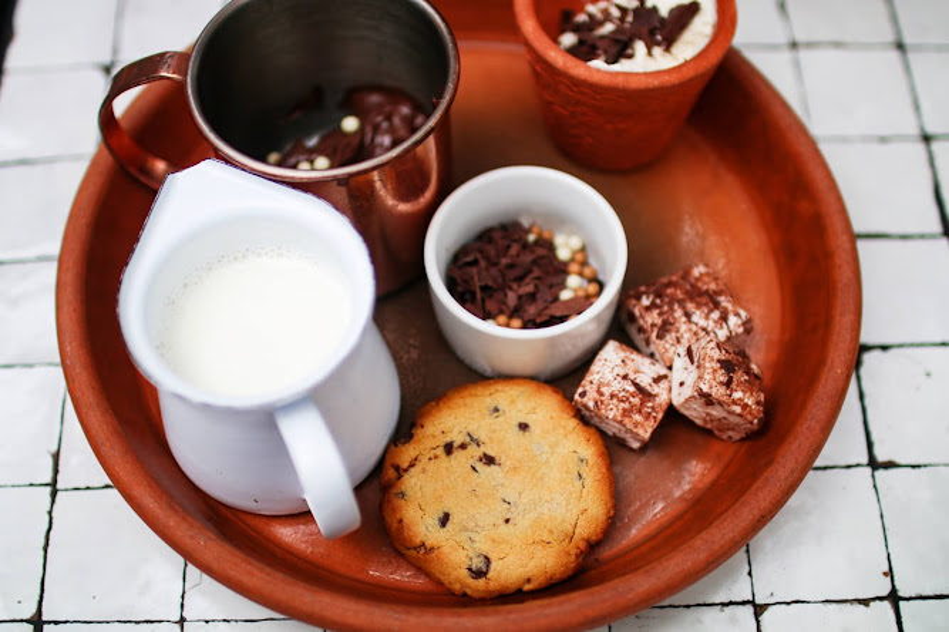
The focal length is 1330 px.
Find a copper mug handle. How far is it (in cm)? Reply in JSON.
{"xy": [118, 133], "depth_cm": 47.5}
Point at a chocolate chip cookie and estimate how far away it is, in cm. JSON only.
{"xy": [498, 487], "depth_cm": 44.2}
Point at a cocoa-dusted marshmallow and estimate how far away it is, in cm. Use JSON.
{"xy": [682, 312], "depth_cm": 47.0}
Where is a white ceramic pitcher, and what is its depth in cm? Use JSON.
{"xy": [289, 417], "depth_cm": 38.3}
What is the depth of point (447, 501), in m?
0.441
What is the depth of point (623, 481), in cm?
46.3
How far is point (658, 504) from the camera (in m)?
0.459
